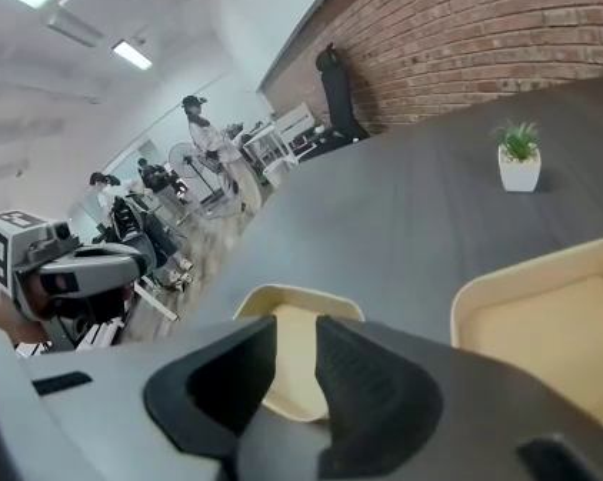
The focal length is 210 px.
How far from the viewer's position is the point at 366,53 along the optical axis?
1043 mm

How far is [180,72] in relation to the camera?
3158mm

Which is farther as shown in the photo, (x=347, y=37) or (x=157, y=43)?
(x=157, y=43)

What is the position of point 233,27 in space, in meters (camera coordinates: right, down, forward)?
(-0.982, -3.025, 2.116)

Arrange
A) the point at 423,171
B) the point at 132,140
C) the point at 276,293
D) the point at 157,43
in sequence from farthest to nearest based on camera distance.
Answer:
the point at 132,140
the point at 157,43
the point at 423,171
the point at 276,293

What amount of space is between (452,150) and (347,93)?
1225mm

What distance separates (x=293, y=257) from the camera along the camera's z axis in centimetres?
37.2

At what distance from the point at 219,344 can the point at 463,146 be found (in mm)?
470

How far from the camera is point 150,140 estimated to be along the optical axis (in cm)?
366.9

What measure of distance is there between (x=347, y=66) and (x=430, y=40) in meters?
0.79

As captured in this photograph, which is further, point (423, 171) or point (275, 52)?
point (275, 52)

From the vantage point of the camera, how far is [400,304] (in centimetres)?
21.7

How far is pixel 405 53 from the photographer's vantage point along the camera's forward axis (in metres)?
0.82

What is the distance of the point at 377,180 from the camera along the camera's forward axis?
402mm

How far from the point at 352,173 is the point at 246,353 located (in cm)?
46.9

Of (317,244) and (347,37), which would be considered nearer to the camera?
(317,244)

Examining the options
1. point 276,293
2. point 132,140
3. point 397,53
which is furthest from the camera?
point 132,140

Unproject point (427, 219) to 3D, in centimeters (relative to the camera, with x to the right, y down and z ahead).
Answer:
(17.5, -2.6, 27.2)

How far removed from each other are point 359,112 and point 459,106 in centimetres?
97.5

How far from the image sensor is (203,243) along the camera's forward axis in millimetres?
2953

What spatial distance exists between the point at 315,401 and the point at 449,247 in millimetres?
219

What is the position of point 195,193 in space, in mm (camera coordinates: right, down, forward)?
(-2393, -1019, 4419)

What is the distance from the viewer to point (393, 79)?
1.04 meters
